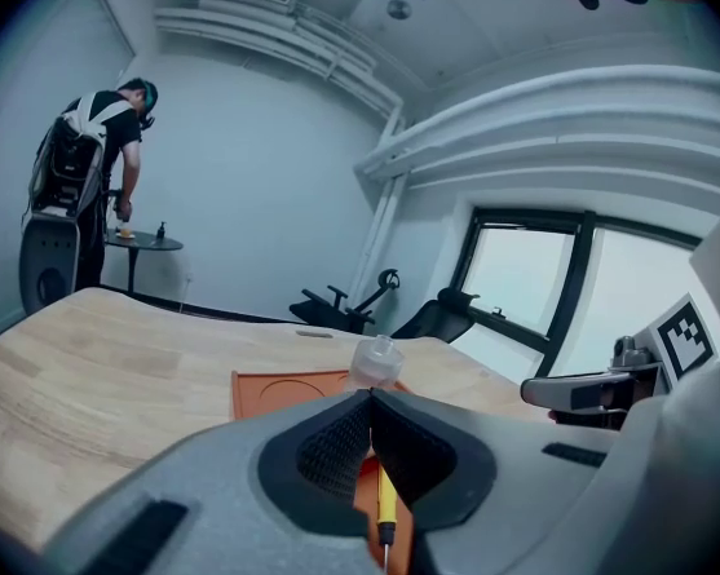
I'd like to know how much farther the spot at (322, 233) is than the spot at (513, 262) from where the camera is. approximately 0.82 metres
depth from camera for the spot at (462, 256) approximately 1.55 metres
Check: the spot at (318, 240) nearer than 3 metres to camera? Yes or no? yes
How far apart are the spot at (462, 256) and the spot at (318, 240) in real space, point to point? approximately 1.42 metres
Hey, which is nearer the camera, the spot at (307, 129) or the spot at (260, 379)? the spot at (260, 379)
